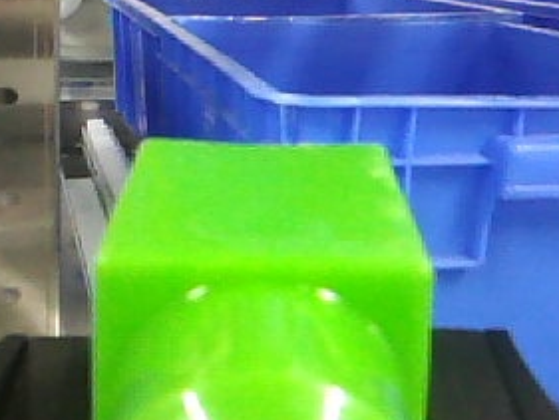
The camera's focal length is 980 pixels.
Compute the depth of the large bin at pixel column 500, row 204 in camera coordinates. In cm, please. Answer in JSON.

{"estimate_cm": 47.1}

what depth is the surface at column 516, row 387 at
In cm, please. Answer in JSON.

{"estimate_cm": 10.3}

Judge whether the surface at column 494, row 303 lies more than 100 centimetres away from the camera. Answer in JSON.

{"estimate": false}

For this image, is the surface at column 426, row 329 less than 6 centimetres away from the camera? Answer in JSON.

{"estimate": false}

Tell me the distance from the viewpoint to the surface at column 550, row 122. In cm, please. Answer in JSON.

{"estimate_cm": 46.2}

